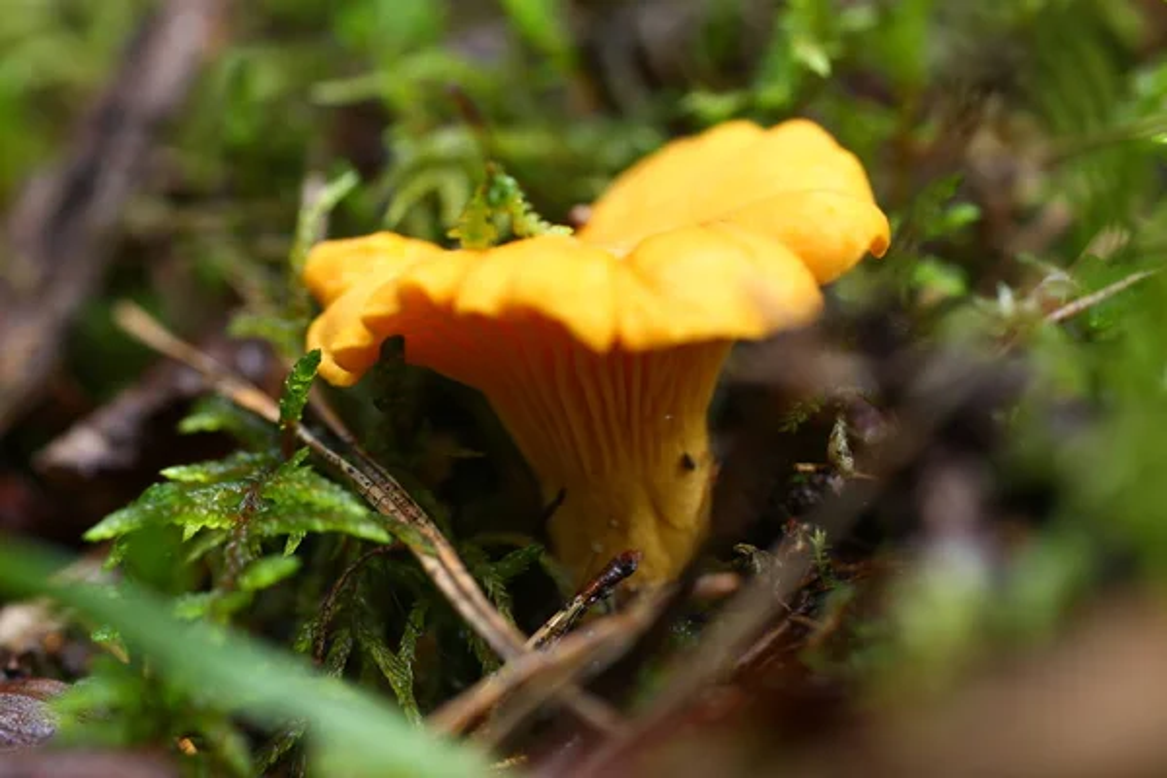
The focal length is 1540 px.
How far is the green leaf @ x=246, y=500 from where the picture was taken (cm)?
10.6 centimetres.

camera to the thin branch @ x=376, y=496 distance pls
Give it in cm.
10.9 centimetres.

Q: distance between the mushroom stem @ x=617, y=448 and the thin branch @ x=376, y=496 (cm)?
1.8 centimetres.

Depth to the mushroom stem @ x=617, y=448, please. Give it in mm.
111 millimetres.

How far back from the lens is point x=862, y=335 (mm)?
124 millimetres.

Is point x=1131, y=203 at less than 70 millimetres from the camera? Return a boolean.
False

